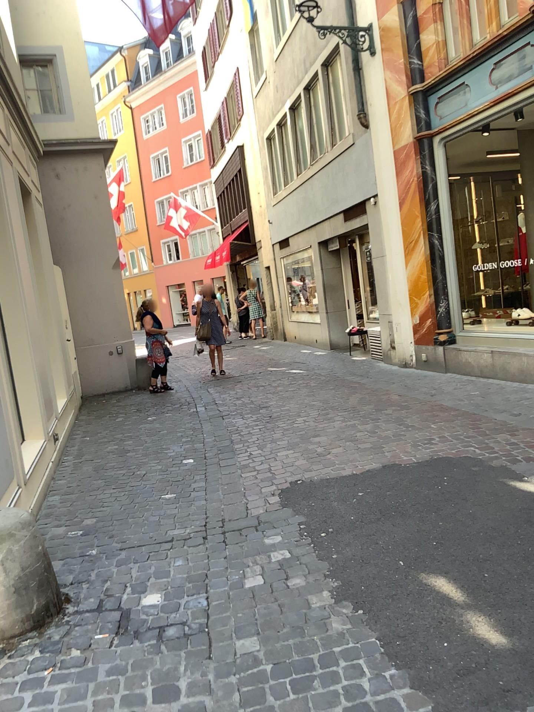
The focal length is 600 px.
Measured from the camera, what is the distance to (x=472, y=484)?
356 centimetres

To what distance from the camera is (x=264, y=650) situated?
225cm

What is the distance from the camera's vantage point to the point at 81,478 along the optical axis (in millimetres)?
4715

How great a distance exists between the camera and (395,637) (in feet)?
7.20

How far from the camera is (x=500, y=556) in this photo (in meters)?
2.67

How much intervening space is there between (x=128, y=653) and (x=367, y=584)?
1.03 meters

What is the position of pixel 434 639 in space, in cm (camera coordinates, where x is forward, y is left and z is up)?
(215, -60, -103)

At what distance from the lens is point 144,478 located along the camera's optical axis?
181 inches

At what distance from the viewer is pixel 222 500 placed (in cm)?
393

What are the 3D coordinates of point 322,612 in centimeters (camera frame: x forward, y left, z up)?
(244, -22, -105)

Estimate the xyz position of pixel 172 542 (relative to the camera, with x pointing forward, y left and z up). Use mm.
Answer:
(3336, 534, -1053)

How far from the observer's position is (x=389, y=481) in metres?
3.80

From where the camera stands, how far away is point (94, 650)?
2361 mm

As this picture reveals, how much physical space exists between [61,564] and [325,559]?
1.40 m

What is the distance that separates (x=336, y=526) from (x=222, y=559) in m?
0.65
